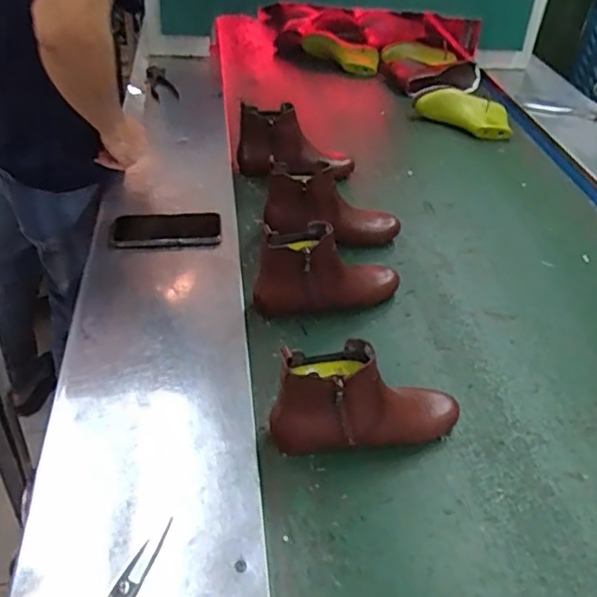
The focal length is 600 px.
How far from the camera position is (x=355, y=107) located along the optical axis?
1558mm

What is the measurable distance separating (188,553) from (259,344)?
0.33m

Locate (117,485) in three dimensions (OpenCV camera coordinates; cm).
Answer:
(-18.7, 19.4, 61.6)

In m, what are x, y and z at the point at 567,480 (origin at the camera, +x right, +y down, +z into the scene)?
(0.315, 0.213, 0.696)

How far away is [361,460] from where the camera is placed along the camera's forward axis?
70.3cm

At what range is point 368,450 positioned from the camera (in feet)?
2.34

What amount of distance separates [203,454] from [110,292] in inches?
12.22

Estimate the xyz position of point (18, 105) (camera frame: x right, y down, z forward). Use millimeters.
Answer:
(-516, -355, 1097)

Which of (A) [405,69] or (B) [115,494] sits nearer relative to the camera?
(B) [115,494]

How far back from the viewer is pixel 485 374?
2.688 ft

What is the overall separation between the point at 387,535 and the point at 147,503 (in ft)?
0.83

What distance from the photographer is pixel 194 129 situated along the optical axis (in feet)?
4.12

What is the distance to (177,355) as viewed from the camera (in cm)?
76.3

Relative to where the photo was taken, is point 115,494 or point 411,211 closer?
point 115,494

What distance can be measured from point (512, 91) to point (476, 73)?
176mm

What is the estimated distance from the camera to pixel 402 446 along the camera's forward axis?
0.72 m

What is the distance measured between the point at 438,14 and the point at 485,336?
3.583 feet

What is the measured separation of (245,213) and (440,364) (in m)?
0.45

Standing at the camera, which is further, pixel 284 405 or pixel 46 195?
pixel 46 195

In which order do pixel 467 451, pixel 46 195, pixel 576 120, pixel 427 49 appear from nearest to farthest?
pixel 467 451
pixel 46 195
pixel 576 120
pixel 427 49

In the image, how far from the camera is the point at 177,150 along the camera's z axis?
121.0 centimetres

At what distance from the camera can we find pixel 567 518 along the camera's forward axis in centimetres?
65.9

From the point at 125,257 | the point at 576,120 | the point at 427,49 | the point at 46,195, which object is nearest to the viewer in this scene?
the point at 125,257
